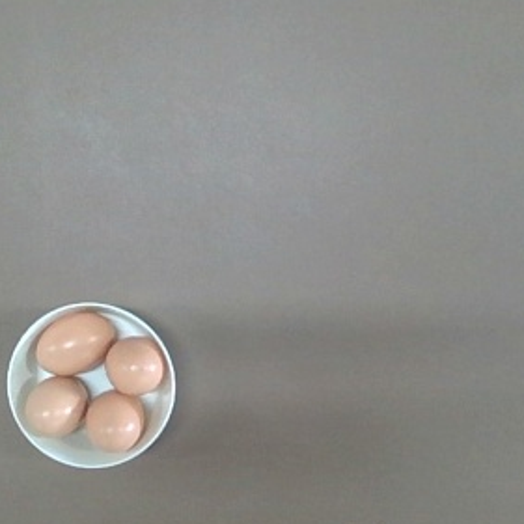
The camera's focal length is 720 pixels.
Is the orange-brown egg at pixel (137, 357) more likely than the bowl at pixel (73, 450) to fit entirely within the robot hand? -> Yes.
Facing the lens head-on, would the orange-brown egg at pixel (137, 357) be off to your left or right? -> Right.
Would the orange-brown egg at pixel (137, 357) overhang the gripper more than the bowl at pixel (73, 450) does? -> No.
